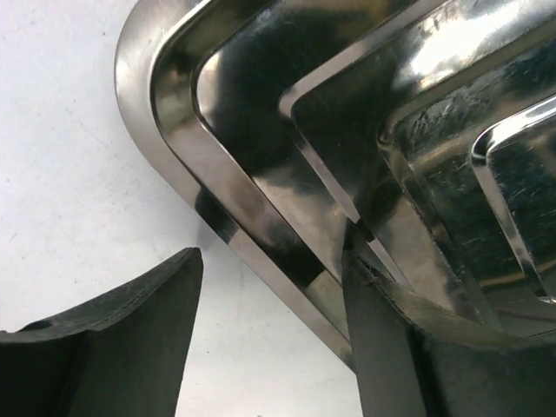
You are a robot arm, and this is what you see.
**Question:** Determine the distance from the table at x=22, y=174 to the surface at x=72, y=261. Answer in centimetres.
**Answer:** 4.7

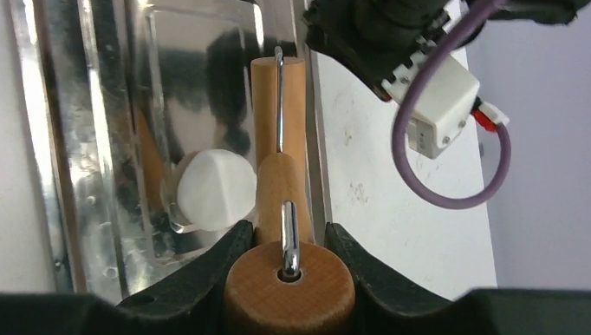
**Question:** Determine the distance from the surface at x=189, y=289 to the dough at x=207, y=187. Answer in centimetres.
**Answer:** 21.6

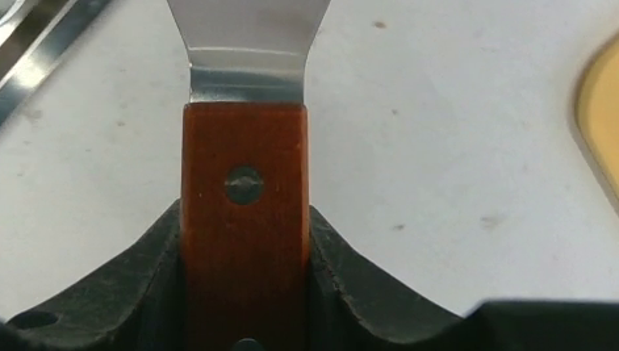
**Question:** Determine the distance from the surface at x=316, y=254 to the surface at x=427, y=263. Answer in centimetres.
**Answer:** 22.0

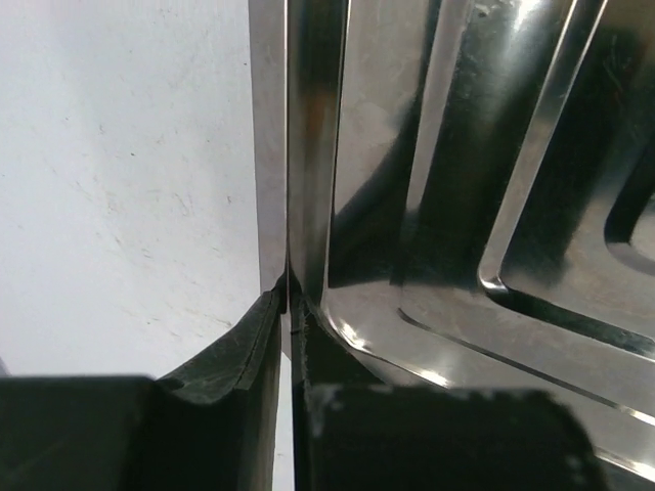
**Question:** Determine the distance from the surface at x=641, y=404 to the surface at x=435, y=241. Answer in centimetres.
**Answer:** 7.0

